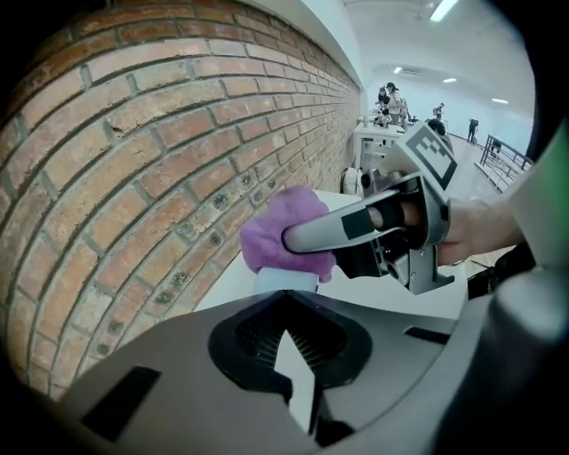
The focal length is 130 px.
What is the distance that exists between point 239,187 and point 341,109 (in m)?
1.43

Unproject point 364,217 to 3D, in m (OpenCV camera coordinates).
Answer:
(0.063, -0.007, 0.096)

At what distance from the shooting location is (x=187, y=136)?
0.19 metres

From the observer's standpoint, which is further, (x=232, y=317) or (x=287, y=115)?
(x=287, y=115)

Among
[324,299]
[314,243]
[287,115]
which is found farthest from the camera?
[287,115]

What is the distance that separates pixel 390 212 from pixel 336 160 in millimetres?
1214

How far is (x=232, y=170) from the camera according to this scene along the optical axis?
0.992ft

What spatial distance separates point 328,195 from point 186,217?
1.459 ft

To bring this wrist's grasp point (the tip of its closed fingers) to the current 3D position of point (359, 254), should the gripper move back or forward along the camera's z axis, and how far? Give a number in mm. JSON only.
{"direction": "forward", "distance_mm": 32}

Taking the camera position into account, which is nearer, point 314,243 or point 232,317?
point 232,317

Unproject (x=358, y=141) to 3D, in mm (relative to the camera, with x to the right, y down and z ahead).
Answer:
(930, -1050, 1371)

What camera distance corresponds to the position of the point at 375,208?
98 millimetres

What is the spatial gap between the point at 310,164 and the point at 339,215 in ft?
2.15

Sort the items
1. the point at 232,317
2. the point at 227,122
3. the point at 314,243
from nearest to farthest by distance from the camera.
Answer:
the point at 232,317 < the point at 314,243 < the point at 227,122

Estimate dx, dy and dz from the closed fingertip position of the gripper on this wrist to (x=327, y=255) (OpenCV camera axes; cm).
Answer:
(3.5, -2.6, 1.4)

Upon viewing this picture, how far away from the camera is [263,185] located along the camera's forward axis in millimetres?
407

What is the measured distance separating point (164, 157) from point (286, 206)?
0.23 meters

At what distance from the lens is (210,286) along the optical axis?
0.31m

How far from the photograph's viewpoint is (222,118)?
0.24 m

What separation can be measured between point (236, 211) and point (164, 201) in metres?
0.17

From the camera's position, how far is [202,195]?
256 millimetres

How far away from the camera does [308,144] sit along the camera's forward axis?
595 millimetres

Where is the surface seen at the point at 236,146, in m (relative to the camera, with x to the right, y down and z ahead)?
(-0.115, -0.197, 0.290)

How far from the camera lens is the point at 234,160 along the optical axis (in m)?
0.30

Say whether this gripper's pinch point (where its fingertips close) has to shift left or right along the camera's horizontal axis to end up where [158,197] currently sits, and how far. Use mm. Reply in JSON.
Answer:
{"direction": "left", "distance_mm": 226}

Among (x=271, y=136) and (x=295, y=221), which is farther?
(x=271, y=136)

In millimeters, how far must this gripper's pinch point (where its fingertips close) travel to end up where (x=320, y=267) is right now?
34
